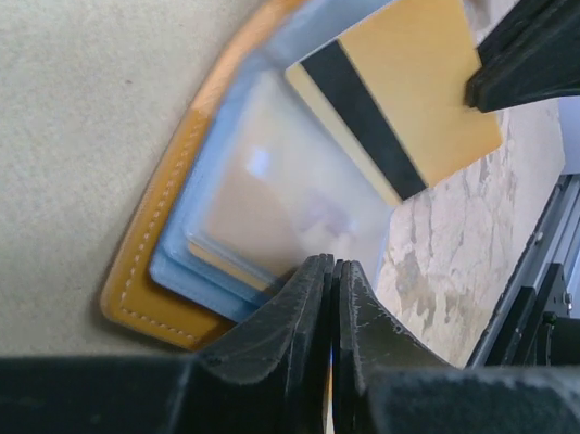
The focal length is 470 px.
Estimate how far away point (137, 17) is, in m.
0.119
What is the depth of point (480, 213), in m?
0.318
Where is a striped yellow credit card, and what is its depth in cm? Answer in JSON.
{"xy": [401, 90], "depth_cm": 15.1}
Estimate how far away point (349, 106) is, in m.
0.151
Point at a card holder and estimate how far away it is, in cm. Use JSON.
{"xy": [146, 251], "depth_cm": 11.1}
